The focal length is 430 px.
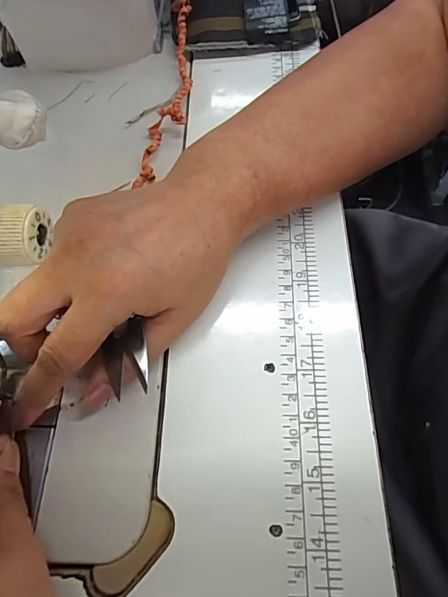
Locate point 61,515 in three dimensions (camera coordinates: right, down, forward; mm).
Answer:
(-76, 97, 226)

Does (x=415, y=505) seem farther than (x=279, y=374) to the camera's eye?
Yes

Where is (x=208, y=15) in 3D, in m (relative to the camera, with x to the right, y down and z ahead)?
(-0.014, -0.240, 0.323)

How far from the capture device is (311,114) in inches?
9.27

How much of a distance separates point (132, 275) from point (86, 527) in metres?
0.12

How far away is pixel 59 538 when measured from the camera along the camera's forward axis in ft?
0.73

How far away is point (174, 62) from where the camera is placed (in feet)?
1.06

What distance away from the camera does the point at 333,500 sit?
0.714 ft

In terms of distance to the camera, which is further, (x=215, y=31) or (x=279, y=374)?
(x=215, y=31)

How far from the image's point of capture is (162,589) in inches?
8.38

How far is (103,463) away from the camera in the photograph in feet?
0.76

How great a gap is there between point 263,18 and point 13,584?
1.207 ft

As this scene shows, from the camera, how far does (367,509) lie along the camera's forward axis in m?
0.21

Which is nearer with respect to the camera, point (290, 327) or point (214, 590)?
point (214, 590)

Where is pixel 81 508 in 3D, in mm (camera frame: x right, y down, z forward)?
(-67, 95, 227)

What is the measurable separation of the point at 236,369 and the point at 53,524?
0.357ft

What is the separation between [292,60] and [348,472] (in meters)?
0.29

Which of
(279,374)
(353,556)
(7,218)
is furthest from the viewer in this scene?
(279,374)

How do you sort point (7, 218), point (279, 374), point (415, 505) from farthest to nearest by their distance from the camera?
point (415, 505) → point (279, 374) → point (7, 218)

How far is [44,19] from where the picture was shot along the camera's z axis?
11.51 inches

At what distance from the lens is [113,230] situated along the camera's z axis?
0.21m

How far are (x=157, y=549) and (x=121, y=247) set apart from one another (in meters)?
0.14

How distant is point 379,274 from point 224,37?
0.27m
